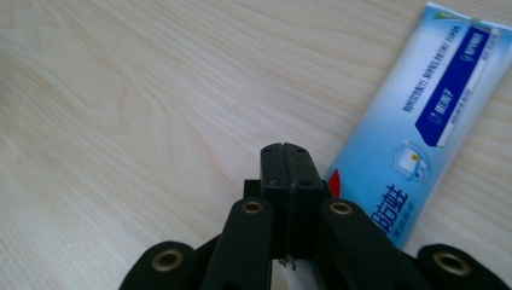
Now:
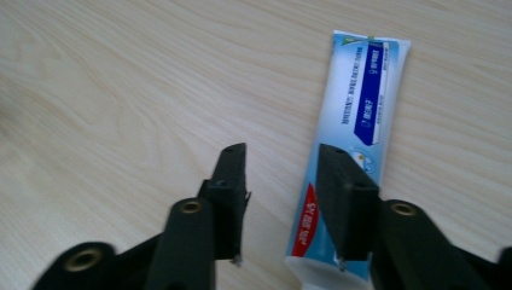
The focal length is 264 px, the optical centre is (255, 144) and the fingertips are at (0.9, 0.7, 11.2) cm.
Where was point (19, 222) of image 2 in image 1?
[0, 225]
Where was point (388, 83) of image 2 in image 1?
[483, 77]
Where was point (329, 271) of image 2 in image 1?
out of view
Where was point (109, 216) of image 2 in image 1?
[105, 223]
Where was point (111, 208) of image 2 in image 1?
[109, 213]
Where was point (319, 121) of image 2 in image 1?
[368, 109]
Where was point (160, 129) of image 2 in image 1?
[171, 117]
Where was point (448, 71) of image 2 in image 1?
out of view
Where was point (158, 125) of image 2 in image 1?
[169, 111]
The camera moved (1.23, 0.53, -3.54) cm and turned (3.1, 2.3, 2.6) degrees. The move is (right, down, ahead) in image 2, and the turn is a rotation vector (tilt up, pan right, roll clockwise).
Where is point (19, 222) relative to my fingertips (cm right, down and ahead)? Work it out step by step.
Match in image 1: (0, 225)
Lens distortion: small
Without the rotation = (0, 225) rotated by (-3.1, -2.3, -2.6) degrees = (-22, 257)
Parallax in x = -22 − 19 = -41 px
Pixels from centre = -22 − 255 = -277 px
Depth = (focal length × move right − pixels from centre × move ahead) ÷ parallax = (264 × 1.23 − (-277) × (-3.54)) ÷ (-41) = (324.72 − 980.58) ÷ (-41) = -655.86 ÷ (-41) = 16.0 cm
Right of the camera ≈ -14.5 cm
Down from the camera ≈ 4.8 cm
Offset = (right, down, depth) − fingertips = (-14.5, 4.8, 16.0) − (0.9, 0.7, 11.2) = (-15.4, 4.1, 4.8) cm
Between the fingers? no
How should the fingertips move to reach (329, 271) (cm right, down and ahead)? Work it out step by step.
Match in image 1: out of view, so can't triangulate
Depth by eye ≈ 13.0 cm
Right of the camera = (x − centre x) × depth ÷ focal length = (329 − 255) × 13.0 ÷ 264 = 3.6 cm
Down from the camera = (y − centre y) × depth ÷ focal length = (271 − 144) × 13.0 ÷ 264 = 6.3 cm
Offset = (right, down, depth) − fingertips = (3.6, 6.3, 13.0) − (0.9, 0.7, 11.2) = (2.7, 5.6, 1.8) cm
Between the fingers? no
